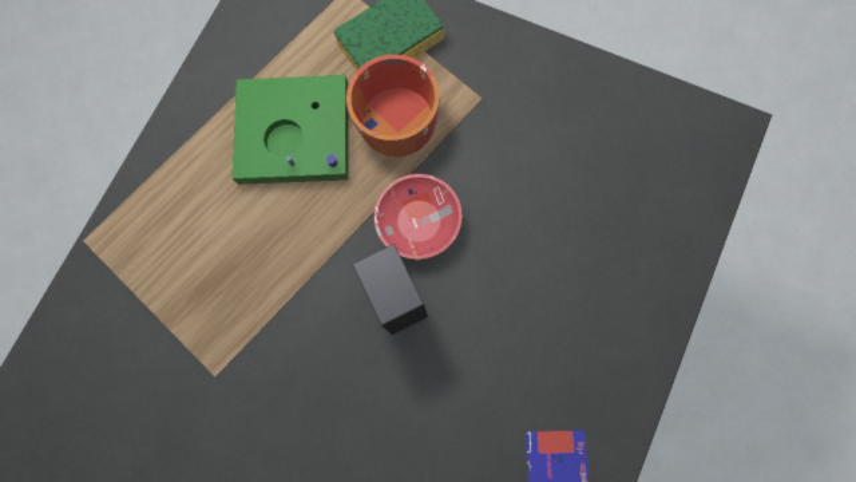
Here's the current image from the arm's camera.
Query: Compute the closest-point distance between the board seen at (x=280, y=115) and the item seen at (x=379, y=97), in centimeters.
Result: 1.0 centimeters.
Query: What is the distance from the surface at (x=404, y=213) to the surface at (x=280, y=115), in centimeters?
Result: 16.4 centimeters.
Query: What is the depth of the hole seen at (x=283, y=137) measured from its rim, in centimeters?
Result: 1.3 centimeters.
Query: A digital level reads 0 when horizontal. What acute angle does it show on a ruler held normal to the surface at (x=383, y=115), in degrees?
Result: 90 degrees.
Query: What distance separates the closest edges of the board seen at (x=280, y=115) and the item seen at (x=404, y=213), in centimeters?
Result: 4.3 centimeters.
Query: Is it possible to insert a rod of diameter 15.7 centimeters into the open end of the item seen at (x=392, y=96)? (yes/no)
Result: No.
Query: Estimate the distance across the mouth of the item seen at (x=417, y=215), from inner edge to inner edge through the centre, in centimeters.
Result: 8.0 centimeters.
